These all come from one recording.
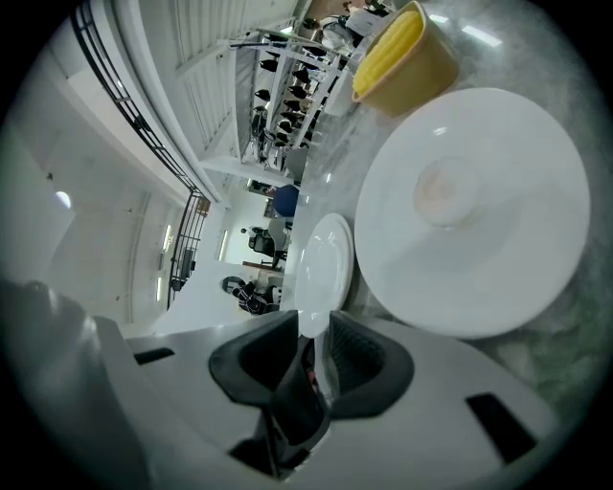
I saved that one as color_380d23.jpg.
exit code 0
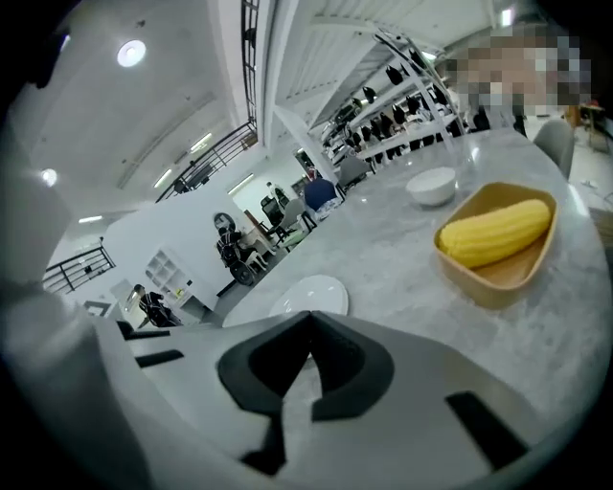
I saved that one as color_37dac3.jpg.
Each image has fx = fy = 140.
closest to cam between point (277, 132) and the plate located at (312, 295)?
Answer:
plate located at (312, 295)
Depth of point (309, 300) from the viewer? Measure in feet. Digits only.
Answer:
0.8
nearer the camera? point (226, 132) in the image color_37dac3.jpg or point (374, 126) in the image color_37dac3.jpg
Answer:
point (374, 126) in the image color_37dac3.jpg
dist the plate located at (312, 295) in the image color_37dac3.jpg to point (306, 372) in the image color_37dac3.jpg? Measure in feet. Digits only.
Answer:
0.4
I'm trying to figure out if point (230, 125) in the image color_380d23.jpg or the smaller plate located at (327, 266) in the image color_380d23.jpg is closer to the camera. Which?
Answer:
smaller plate located at (327, 266) in the image color_380d23.jpg
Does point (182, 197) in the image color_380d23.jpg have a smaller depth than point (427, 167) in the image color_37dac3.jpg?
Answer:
No.
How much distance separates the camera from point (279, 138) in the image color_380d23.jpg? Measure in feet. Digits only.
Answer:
7.1
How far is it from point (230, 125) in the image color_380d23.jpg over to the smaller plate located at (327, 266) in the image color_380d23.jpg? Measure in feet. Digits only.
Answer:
13.5
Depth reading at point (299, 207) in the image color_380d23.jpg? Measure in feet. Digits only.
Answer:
1.6
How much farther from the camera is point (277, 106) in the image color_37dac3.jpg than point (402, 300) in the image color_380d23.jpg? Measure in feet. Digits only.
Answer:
6.0
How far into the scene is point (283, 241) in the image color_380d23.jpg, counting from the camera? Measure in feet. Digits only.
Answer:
6.0
